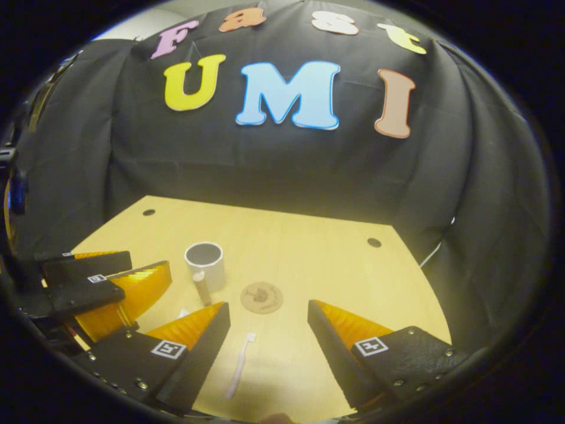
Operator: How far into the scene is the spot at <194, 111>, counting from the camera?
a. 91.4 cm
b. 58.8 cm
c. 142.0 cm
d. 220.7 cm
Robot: b. 58.8 cm
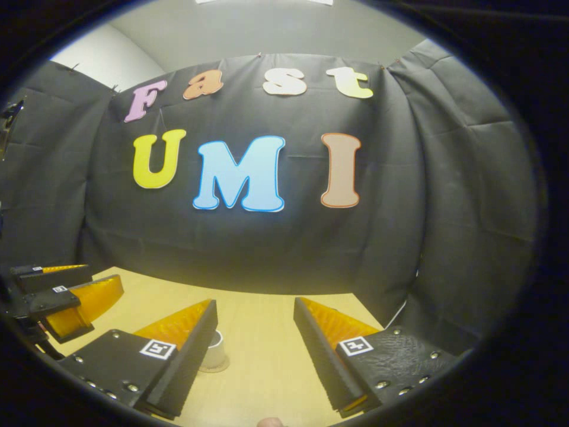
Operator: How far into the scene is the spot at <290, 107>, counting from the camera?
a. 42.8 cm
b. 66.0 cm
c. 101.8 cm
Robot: b. 66.0 cm
